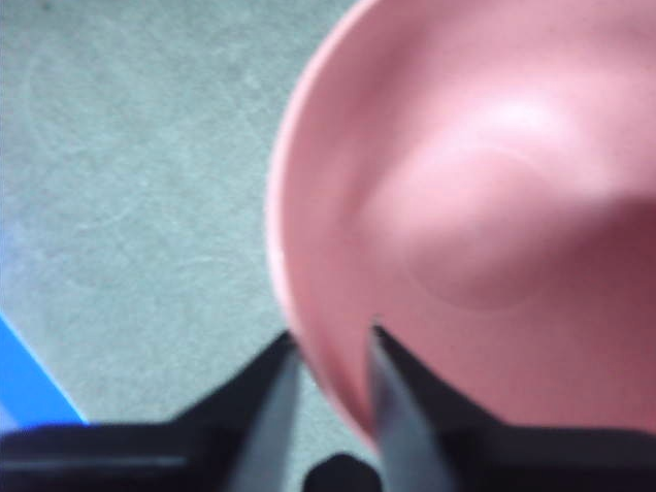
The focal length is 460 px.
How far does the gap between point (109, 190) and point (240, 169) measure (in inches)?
2.29

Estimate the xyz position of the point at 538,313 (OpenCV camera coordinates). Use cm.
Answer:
(8.5, 2.7, 18.6)

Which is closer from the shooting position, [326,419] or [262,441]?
[262,441]

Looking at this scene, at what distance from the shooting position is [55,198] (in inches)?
8.16

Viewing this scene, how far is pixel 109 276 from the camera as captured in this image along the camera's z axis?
211 mm

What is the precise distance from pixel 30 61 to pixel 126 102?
0.044 meters

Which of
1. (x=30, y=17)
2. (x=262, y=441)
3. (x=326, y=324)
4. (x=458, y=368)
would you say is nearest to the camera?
(x=262, y=441)

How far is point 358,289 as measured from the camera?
0.164 m

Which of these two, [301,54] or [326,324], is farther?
[301,54]

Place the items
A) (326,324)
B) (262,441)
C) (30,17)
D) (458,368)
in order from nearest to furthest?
(262,441) < (326,324) < (458,368) < (30,17)

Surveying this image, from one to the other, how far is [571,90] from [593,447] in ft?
0.475

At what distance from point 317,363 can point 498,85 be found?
0.119m

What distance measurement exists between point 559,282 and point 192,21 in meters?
0.186

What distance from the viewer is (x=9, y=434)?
5.7 cm

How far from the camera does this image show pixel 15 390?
0.717 feet

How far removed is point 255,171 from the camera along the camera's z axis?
0.672 ft

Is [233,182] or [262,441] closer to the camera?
[262,441]

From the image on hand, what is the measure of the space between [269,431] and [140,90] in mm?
165

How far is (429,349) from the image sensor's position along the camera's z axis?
0.172 metres

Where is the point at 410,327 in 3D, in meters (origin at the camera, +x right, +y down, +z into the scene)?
(0.031, 0.031, 0.175)

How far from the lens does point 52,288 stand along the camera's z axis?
212 millimetres

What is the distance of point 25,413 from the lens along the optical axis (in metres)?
0.220

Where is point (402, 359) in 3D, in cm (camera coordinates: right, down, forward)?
(1.7, 2.6, 10.5)
